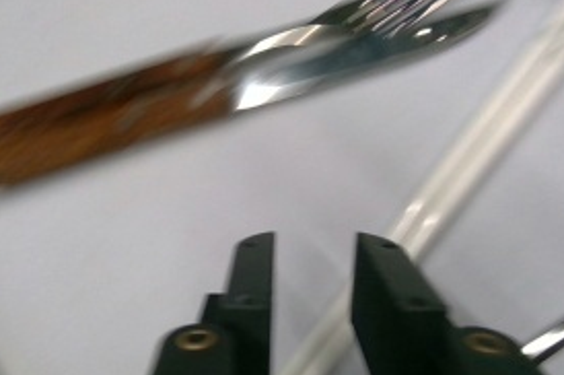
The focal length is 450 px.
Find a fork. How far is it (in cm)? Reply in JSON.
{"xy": [383, 13], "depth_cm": 17.0}
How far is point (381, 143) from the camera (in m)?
0.15
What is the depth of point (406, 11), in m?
0.17
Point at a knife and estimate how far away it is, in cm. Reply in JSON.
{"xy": [19, 157], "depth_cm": 15.4}
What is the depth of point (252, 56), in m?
0.17
